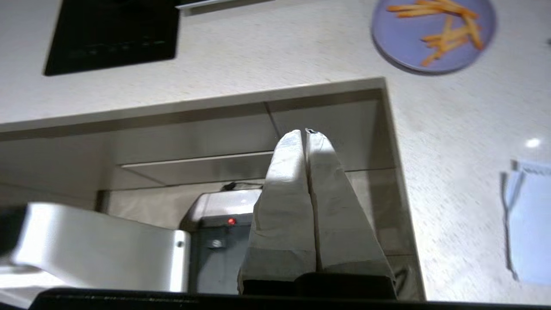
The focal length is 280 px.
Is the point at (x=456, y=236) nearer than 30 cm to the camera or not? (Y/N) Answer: N
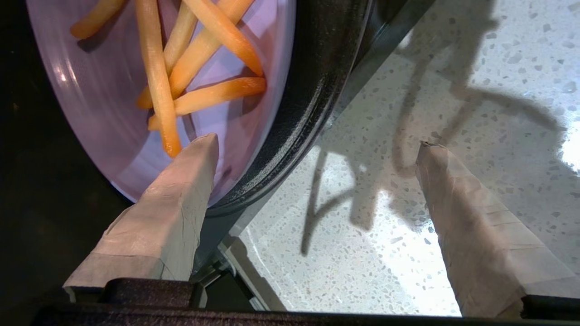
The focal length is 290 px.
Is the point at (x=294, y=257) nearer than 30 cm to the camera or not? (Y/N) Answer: Y
